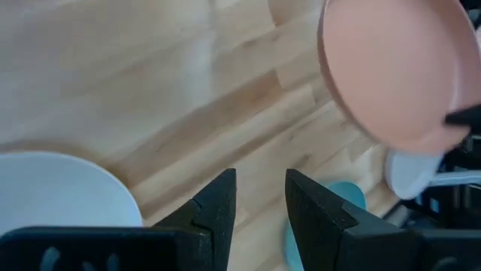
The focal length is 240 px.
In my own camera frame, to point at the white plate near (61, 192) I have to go down.
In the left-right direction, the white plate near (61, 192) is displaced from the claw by 185mm to the left.
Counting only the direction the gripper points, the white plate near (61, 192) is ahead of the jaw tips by 104mm.
